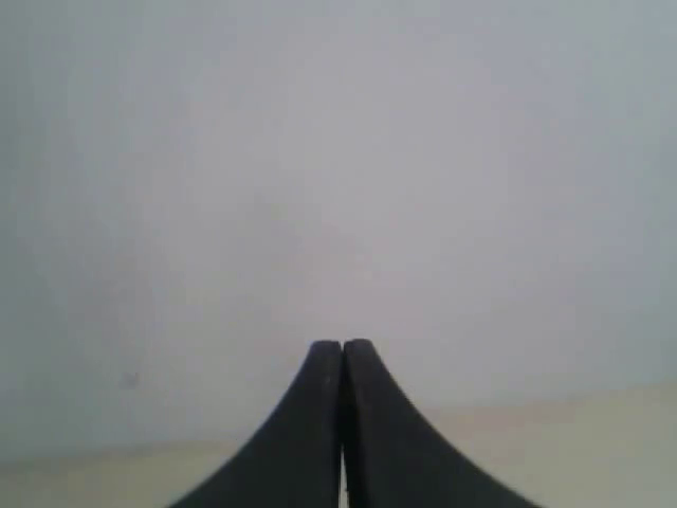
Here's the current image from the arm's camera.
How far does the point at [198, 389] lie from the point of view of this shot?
The distance between the lens and the point at [198, 389] is 27 inches.

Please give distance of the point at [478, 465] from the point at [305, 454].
distance from the point at [478, 465] to the point at [305, 454] is roughly 22 inches

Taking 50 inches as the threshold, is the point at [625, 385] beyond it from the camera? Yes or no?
no

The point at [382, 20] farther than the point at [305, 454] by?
The point at [382, 20] sits deeper in the scene than the point at [305, 454], by 18 inches.

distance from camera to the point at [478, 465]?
The distance from the camera to the point at [478, 465] is 23 inches.

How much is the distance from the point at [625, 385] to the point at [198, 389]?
Going straight from the point at [625, 385] to the point at [198, 389] covers 21 inches.

